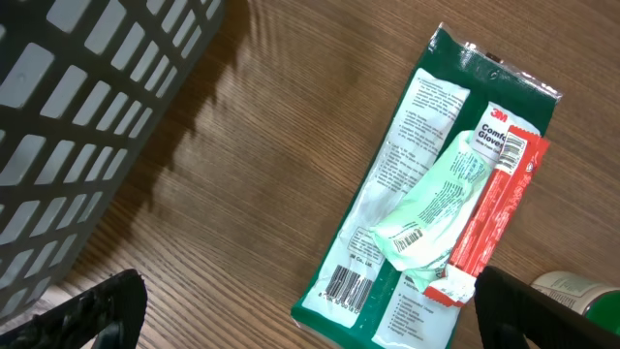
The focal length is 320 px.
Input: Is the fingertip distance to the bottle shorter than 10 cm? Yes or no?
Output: no
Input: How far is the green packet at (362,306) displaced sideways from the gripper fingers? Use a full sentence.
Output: The arm's lateral step to align the jaws with the green packet at (362,306) is 4.4 cm to the right.
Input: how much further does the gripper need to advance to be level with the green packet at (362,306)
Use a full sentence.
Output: The axial distance from the jaws to the green packet at (362,306) is 12.2 cm.
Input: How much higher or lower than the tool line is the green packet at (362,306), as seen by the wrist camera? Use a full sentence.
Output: In gripper coordinates, the vertical delta from the gripper's pointing axis to the green packet at (362,306) is 14.8 cm down.
